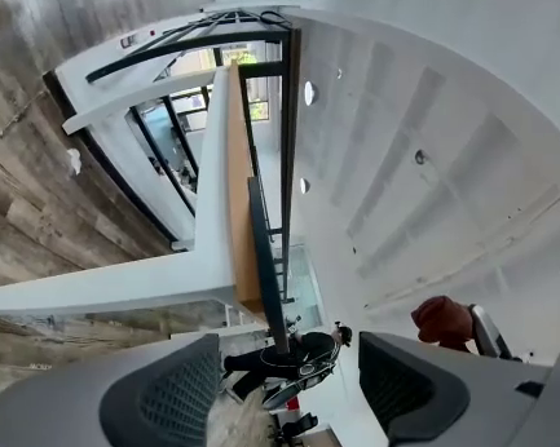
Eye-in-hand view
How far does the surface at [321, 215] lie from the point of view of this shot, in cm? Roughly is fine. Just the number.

791

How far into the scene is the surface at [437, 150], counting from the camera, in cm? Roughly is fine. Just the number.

281

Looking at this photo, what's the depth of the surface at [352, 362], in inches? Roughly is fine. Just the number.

191

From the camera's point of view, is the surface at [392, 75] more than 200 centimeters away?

Yes.

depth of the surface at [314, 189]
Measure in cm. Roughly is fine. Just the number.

854

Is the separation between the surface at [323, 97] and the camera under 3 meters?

No.

